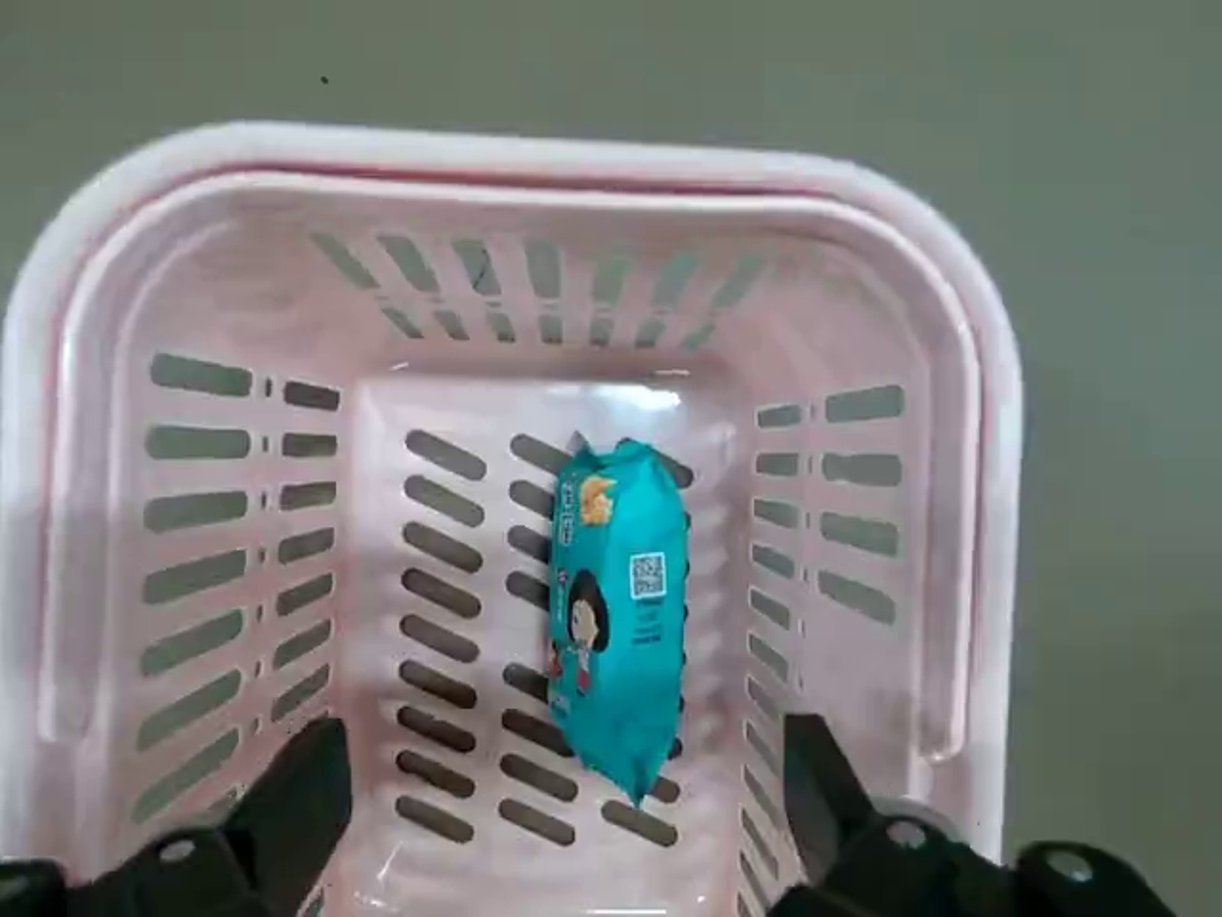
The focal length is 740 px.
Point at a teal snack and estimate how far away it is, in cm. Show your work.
Position in the image: (615, 612)
Edges: (607, 776), (627, 441)
Size in the image = √((627 − 607)² + (776 − 441)²) = 336 px
Physical size ≈ 11.3 cm
Distance from the camera = focal length × physical size ÷ size in the image = 740 × 11.3 ÷ 336 = 24.9 cm
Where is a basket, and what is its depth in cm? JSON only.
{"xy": [518, 161], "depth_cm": 14.1}
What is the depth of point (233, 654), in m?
0.20
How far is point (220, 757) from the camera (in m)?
0.20
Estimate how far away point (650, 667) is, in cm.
25.3
